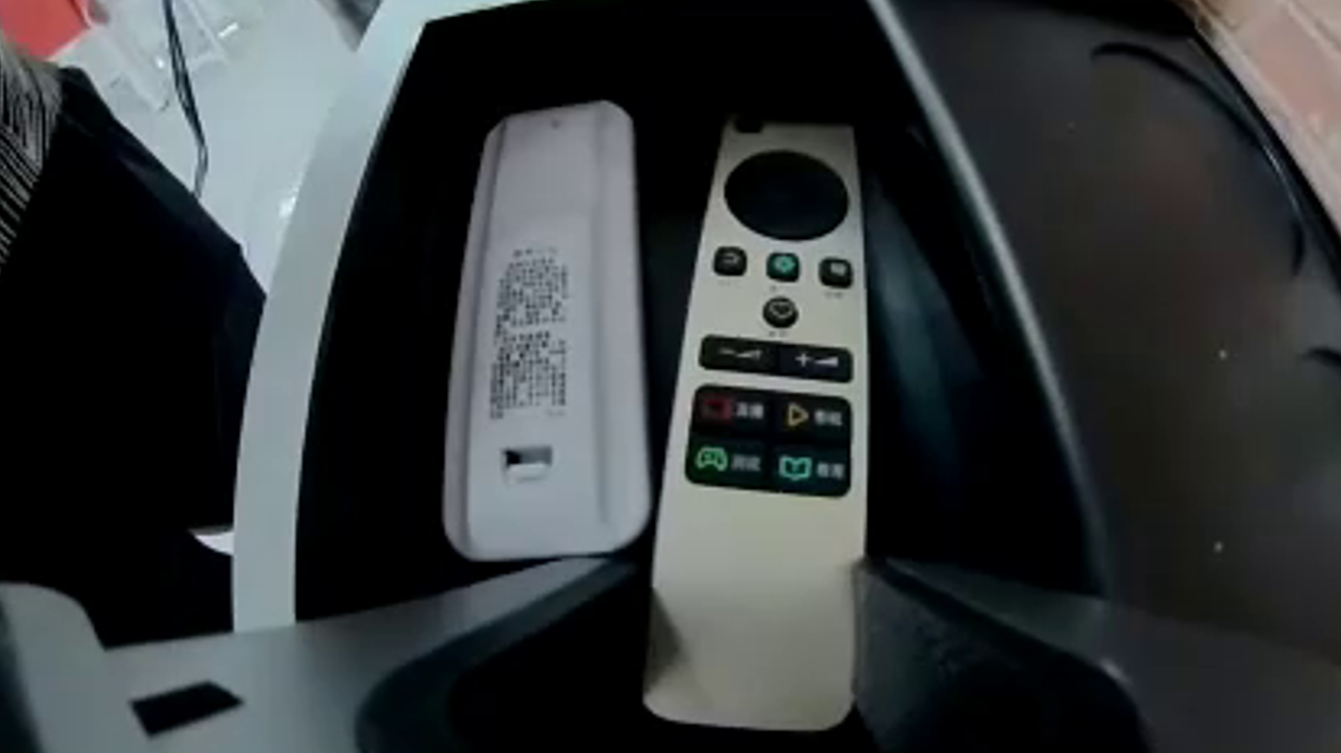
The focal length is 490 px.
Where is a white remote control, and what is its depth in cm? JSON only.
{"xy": [764, 504], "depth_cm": 10.1}
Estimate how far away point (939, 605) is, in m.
0.070
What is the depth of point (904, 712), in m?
0.075
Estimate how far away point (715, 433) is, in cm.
10.7
